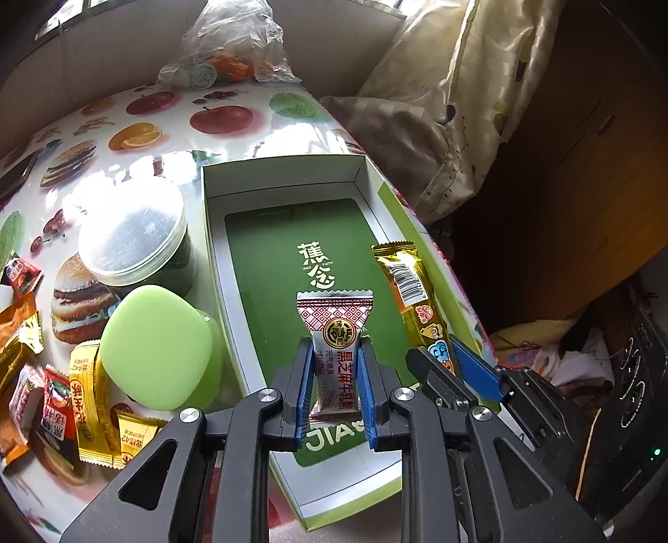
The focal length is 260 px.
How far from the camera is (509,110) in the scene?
35.7cm

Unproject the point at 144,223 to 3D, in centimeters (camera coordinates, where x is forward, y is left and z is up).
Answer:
(10.4, 9.7, 2.9)

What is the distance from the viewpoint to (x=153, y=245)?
10.1cm

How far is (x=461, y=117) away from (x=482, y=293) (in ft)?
2.044

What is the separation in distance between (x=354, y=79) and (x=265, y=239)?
1.895ft

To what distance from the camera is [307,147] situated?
0.260 meters

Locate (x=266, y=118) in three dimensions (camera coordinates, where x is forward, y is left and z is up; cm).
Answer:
(27.2, 8.4, 20.6)

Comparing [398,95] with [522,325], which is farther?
[522,325]

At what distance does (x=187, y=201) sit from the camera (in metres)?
0.185

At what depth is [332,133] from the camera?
0.287m

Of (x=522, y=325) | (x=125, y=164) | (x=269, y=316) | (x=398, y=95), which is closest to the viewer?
(x=269, y=316)

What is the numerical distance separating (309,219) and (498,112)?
0.510 metres

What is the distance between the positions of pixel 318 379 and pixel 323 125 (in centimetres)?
30.6

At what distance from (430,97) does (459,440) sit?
65.4 centimetres

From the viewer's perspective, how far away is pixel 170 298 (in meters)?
0.089

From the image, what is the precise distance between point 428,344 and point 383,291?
6.1 cm

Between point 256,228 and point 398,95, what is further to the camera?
point 398,95

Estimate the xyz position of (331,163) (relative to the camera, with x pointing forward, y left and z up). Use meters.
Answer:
(0.212, 0.001, 0.104)

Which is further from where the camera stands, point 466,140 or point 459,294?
point 466,140

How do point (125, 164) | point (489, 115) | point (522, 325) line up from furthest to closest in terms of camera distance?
point (522, 325), point (489, 115), point (125, 164)

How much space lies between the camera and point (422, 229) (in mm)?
245

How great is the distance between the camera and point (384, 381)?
0.086 meters

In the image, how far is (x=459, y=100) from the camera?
37.8 cm
